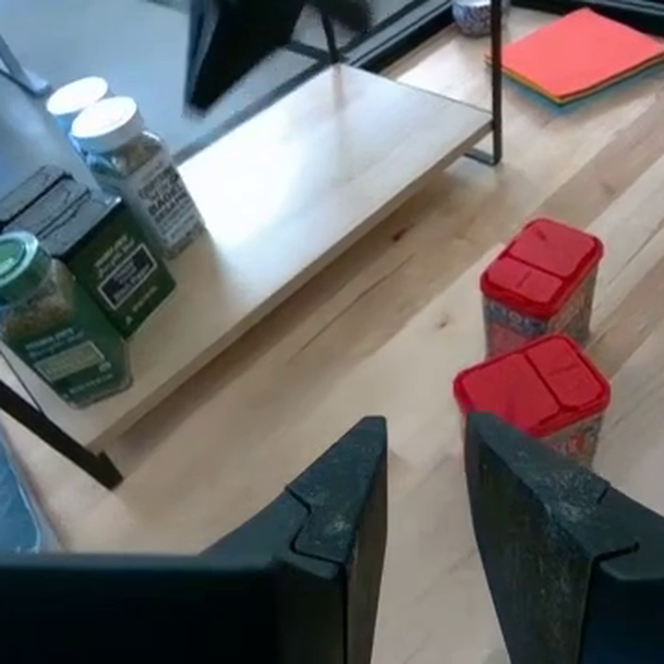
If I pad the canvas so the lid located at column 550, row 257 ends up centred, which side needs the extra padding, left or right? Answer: right
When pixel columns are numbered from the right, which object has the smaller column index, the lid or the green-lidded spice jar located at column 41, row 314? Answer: the lid
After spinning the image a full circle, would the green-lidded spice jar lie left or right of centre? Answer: left
